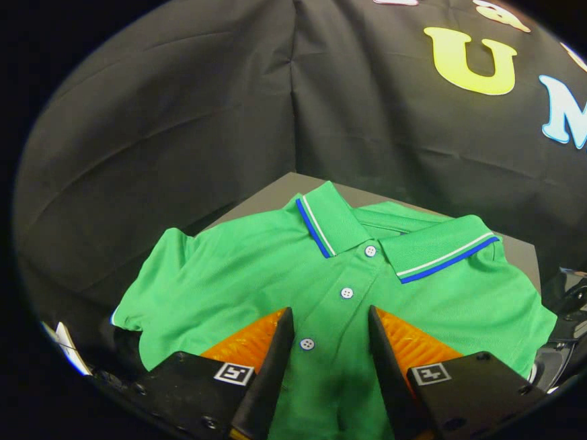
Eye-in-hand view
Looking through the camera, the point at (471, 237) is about 15.2 cm away.
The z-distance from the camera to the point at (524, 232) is 44.7 cm.
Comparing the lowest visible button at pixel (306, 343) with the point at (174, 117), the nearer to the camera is the lowest visible button at pixel (306, 343).
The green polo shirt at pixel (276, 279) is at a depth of 18.0 cm.
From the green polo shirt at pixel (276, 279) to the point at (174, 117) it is 62.0 cm.
